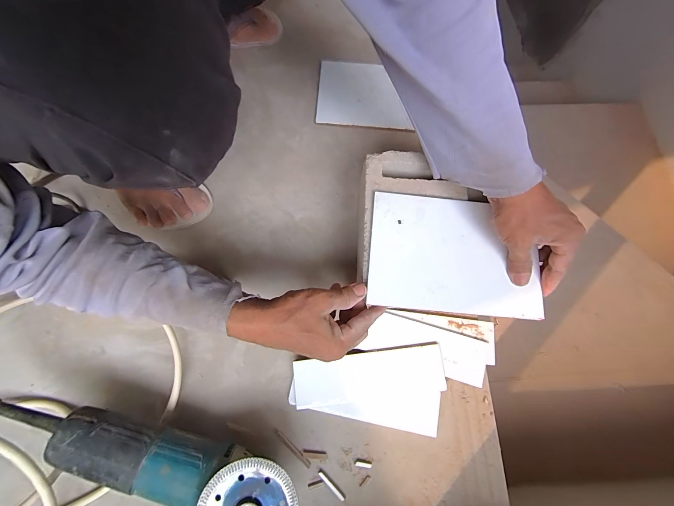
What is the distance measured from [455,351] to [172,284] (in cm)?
35.6

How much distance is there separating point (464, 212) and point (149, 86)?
0.332 metres

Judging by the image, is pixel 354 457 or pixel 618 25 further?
pixel 618 25

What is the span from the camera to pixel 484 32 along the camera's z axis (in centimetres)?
23.8

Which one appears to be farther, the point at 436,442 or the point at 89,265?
the point at 436,442

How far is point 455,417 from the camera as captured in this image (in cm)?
38.9

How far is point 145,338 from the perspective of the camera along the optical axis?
1.347ft

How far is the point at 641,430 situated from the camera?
537 mm

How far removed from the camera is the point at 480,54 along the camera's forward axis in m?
0.243

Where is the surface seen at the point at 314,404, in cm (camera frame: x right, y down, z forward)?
(-2.9, 19.7, 38.1)

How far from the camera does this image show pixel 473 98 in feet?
0.839

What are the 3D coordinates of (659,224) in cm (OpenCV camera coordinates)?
(102.4, -9.1, 92.4)

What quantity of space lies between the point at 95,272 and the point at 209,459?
22.7cm

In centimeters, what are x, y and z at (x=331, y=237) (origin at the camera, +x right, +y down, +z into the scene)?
(-0.8, -2.4, 46.1)

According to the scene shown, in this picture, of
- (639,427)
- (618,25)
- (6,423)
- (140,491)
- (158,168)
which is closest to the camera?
(158,168)

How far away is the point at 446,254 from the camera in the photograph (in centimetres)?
34.5

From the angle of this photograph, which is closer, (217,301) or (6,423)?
(217,301)

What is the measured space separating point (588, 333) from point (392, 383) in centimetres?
44.7

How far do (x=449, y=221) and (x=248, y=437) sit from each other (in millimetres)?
368

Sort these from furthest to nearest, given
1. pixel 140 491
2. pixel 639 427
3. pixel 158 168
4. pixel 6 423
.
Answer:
pixel 639 427 → pixel 6 423 → pixel 140 491 → pixel 158 168

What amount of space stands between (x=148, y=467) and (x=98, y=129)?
0.335 meters

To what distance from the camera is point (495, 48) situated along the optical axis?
0.798 ft

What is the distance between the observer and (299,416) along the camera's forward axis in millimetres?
381
